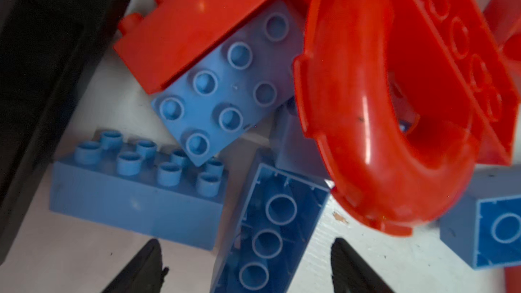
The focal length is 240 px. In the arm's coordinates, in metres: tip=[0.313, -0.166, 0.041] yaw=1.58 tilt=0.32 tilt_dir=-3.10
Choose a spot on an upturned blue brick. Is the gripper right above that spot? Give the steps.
Upturned blue brick: pixel (267, 240)
Where the gripper would land: (246, 232)
Gap right in the image: about 0.010 m
Gap up in the image: about -0.004 m
Image right, in the arm's axes = (cos(yaw), sin(yaw)) = (cos(1.58), sin(1.58)) = (-0.009, 1.000)
Image up, in the arm's axes = (-sin(yaw), cos(yaw)) = (-1.000, -0.009)
Move = gap right * image right + gap up * image up = 0.010 * (-0.009, 1.000) + (-0.004) * (-1.000, -0.009) = (0.004, 0.010) m
New position = tip + move = (0.313, -0.166) + (0.004, 0.010) = (0.317, -0.156) m
Distance to move = sqrt(0.004^2 + 0.010^2) = 0.011 m
Lined up (within 0.02 m)? 0.011 < 0.02, so yes
